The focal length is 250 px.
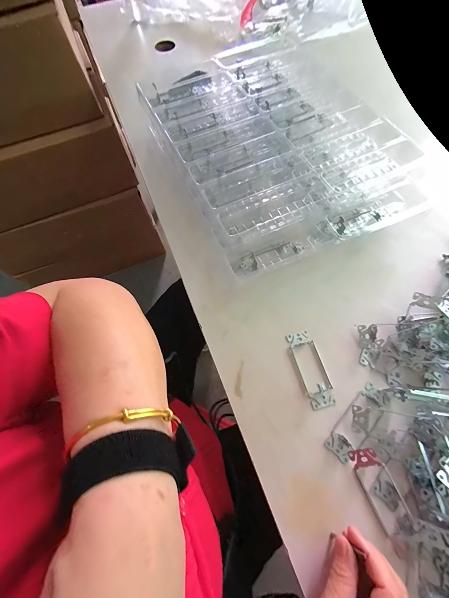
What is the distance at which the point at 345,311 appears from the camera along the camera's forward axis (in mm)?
382

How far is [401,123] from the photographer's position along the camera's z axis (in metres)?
0.532

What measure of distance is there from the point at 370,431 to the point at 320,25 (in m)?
1.010

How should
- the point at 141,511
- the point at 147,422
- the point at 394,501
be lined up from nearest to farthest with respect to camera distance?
the point at 141,511 → the point at 147,422 → the point at 394,501

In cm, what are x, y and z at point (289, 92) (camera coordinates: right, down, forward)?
(12.4, -39.5, 47.7)

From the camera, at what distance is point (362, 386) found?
1.122 feet

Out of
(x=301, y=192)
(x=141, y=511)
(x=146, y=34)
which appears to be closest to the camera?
(x=141, y=511)

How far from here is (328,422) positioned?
1.075 ft

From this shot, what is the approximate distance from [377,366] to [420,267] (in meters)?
0.189

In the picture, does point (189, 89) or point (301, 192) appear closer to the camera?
point (301, 192)

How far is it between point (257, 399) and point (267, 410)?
19 mm

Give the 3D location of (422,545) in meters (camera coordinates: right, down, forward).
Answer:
(0.210, 0.261, 0.263)

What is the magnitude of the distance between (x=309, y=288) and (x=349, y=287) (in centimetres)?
6.1

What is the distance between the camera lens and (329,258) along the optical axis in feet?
1.310

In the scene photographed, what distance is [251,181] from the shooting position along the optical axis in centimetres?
40.3

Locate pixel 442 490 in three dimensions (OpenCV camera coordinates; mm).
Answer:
(236, 207, 269)

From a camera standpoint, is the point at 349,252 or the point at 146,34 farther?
the point at 146,34

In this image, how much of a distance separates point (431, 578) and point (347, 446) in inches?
5.27

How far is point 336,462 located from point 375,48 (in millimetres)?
967

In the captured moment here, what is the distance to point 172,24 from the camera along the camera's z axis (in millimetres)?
746

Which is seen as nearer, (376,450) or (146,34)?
(376,450)

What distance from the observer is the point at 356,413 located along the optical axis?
321 mm

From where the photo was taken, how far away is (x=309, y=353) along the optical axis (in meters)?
0.365
